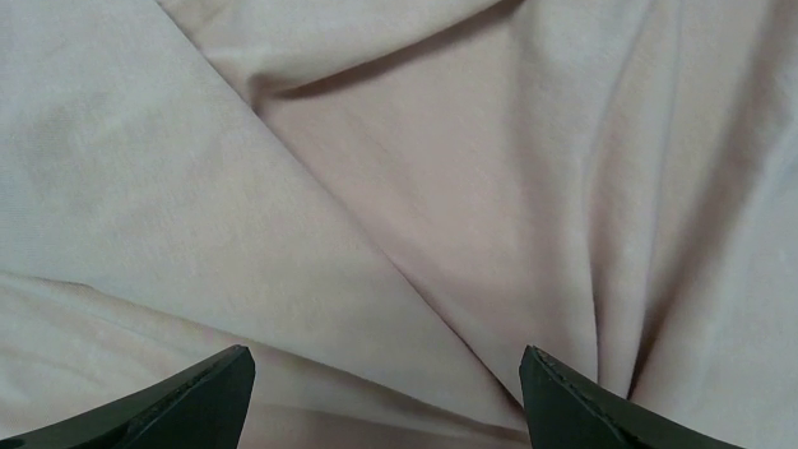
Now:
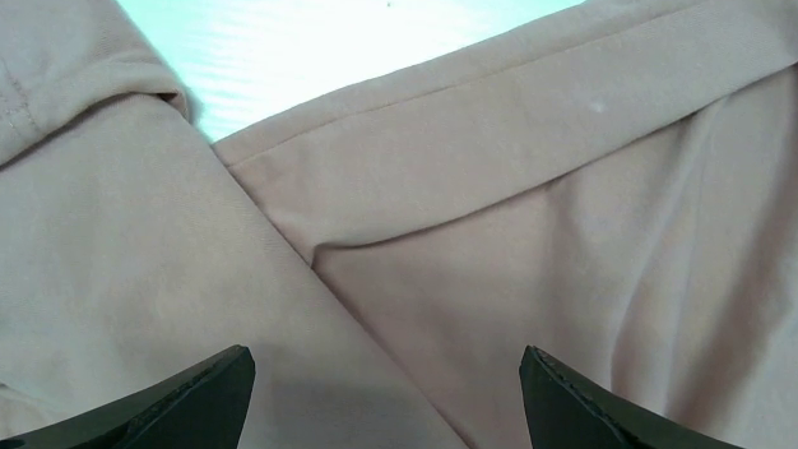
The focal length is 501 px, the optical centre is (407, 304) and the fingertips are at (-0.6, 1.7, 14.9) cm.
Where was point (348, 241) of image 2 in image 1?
[287, 74]
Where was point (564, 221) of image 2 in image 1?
[527, 49]
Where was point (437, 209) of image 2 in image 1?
[383, 34]
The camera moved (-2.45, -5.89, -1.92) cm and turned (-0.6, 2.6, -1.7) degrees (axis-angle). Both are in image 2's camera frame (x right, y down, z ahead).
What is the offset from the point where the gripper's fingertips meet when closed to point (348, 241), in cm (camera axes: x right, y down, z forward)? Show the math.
Same point in image 1: (287, 74)
Lens distortion: small
With the camera's turn undone = (287, 74) rotated by (0.6, -2.6, 1.7) degrees = (269, 61)
Disparity in y = 61 - 241 = -180 px
Pixels from centre = 61 - 304 = -243 px
Depth = (focal length * move down - pixels from centre * move ahead) / disparity = (501 * (-5.89) - (-243) * (-1.92)) / (-180) = (-2950.89 - 466.56) / (-180) = -3417.45 / (-180) = 19.0 cm
Right of the camera = (x - centre x) * depth / focal length = (348 - 407) * 19.0 / 501 = -2.2 cm
Down from the camera = (y - centre y) * depth / focal length = (241 - 304) * 19.0 / 501 = -2.4 cm
Offset = (right, down, depth) - fingertips = (-2.2, -2.4, 19.0) - (-0.6, 1.7, 14.9) = (-1.6, -4.1, 4.1) cm
Would the fingertips close on that exact spot? no
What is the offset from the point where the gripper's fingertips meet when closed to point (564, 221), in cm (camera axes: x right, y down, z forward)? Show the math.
Same point in image 1: (527, 49)
Lens distortion: small
With the camera's turn undone = (527, 49) rotated by (0.6, -2.6, 1.7) degrees = (511, 48)
Disparity in y = 48 - 221 = -173 px
Pixels from centre = 48 - 304 = -256 px
Depth = (focal length * move down - pixels from centre * move ahead) / disparity = (501 * (-5.89) - (-256) * (-1.92)) / (-173) = (-2950.89 - 491.52) / (-173) = -3442.41 / (-173) = 19.9 cm
Right of the camera = (x - centre x) * depth / focal length = (564 - 407) * 19.9 / 501 = 6.2 cm
Down from the camera = (y - centre y) * depth / focal length = (221 - 304) * 19.9 / 501 = -3.3 cm
Offset = (right, down, depth) - fingertips = (6.2, -3.3, 19.9) - (-0.6, 1.7, 14.9) = (6.8, -5.0, 5.0) cm
Would the fingertips close on that exact spot? no
